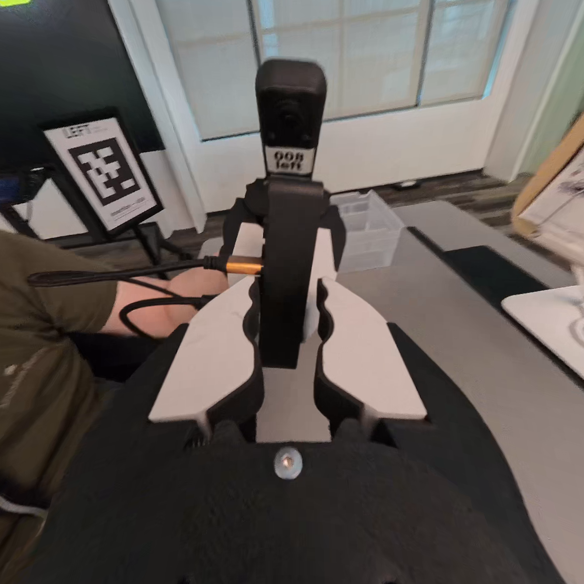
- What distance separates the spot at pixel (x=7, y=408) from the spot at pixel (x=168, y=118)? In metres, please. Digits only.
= 2.72
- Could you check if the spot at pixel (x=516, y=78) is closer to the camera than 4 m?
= yep
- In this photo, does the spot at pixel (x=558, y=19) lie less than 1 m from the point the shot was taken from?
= nope
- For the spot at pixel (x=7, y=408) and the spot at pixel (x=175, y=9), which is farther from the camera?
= spot at pixel (x=175, y=9)
